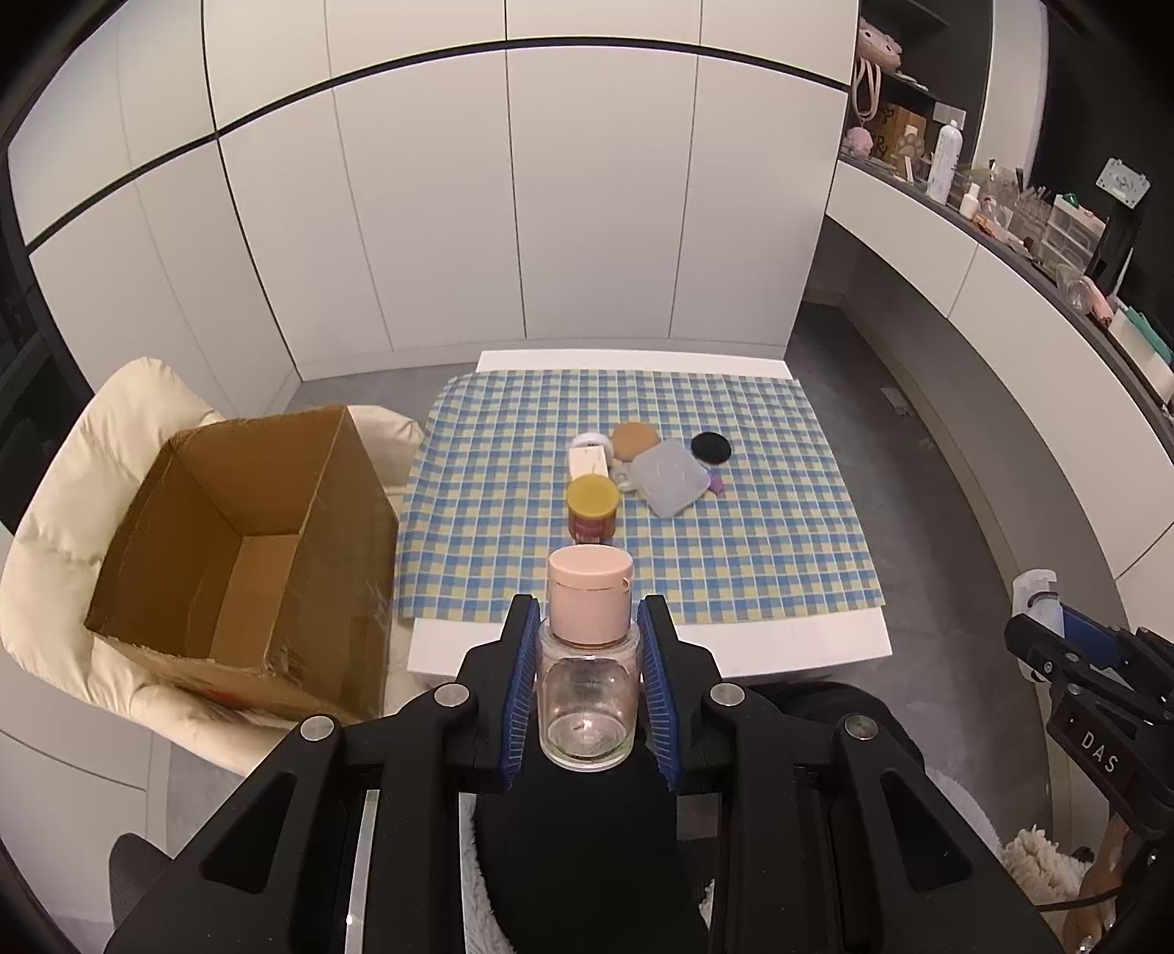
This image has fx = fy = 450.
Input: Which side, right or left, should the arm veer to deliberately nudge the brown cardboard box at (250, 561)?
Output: left
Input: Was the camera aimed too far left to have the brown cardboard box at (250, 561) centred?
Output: no
